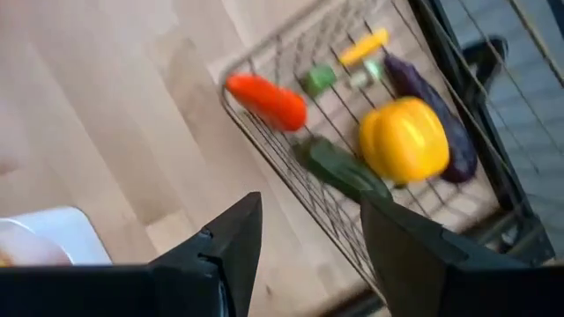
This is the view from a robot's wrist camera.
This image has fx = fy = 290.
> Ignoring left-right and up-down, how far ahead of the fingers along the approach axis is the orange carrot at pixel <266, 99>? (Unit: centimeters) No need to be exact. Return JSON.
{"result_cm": 12}
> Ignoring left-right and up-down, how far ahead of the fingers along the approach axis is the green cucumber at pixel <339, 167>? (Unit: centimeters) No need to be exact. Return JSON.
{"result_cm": 18}
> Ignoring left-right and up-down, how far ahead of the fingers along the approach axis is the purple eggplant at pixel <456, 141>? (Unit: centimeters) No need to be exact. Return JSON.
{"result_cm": 19}
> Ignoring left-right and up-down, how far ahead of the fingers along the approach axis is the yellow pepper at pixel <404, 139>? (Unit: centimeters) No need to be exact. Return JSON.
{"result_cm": 16}
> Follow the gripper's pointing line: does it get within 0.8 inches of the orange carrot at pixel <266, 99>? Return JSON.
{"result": false}
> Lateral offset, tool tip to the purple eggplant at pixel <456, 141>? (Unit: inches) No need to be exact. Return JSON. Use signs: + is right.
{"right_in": 7}
